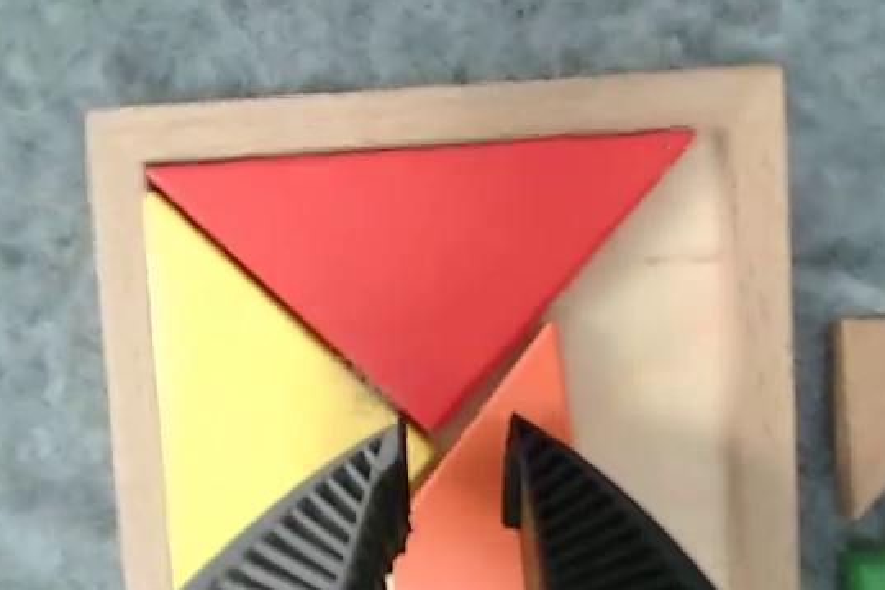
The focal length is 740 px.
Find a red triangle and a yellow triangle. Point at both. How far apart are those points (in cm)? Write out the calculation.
Red triangle: at (423, 261), depth ≈ 13.0 cm
Yellow triangle: at (243, 410), depth ≈ 13.3 cm
Offset across the image ≈ 4.2 cm
Depth offset = 13.3 − 13.0 = 0.3 cm
Straight-line distance = √(offset across the image² + depth offset²) = √(4.2² + 0.3²) = 4.2 cm
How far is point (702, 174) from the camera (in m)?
0.131
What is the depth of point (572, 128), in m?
0.131
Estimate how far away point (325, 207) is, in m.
0.131
